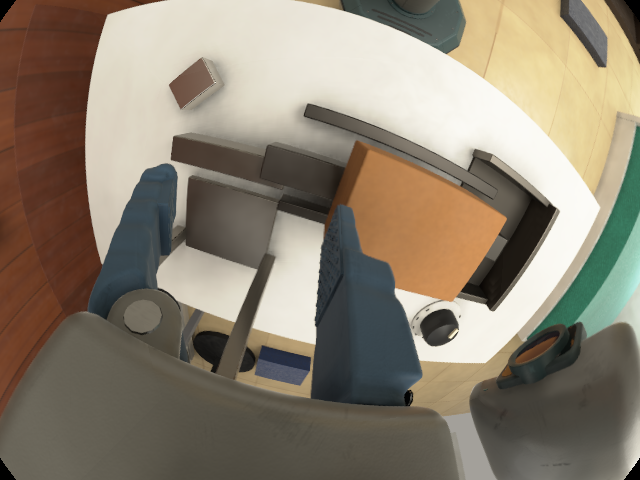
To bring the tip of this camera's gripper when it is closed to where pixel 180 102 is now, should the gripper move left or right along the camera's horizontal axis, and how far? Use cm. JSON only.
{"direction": "left", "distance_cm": 18.1}

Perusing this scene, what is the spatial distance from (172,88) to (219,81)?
65mm

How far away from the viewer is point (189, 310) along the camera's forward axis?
1597mm

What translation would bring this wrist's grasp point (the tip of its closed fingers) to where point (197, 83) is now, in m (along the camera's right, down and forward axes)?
(-0.153, -0.181, 0.067)

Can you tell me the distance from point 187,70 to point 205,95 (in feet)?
0.14

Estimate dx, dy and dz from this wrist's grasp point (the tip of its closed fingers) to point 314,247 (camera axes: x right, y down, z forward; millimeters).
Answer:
(-13, 20, 203)

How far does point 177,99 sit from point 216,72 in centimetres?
6.0

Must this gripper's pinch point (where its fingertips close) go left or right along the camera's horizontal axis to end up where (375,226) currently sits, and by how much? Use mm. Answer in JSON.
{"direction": "right", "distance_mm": 36}

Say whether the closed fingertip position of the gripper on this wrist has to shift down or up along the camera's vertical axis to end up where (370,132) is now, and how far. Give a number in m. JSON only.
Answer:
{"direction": "up", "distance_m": 0.112}

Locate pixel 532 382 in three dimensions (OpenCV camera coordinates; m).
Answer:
(0.062, 0.042, 0.039)

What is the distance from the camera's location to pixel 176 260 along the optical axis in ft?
1.23

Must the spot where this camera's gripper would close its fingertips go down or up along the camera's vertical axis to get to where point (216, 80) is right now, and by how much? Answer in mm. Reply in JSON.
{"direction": "up", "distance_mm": 182}

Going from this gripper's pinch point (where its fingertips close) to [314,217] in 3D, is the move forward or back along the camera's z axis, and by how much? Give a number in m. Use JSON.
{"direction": "forward", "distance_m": 0.149}

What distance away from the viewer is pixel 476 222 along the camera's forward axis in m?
0.16

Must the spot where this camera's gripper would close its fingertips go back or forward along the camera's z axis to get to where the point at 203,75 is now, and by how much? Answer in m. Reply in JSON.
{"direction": "forward", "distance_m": 0.062}

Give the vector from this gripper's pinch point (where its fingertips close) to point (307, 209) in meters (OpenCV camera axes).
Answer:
(-0.020, -0.029, 0.144)

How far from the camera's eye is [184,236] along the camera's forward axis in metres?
0.33

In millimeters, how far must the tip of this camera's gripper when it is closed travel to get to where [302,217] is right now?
153

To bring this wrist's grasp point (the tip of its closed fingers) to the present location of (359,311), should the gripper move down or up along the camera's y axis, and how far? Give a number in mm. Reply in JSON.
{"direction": "down", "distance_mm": 28}

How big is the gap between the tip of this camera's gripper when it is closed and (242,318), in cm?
15.2
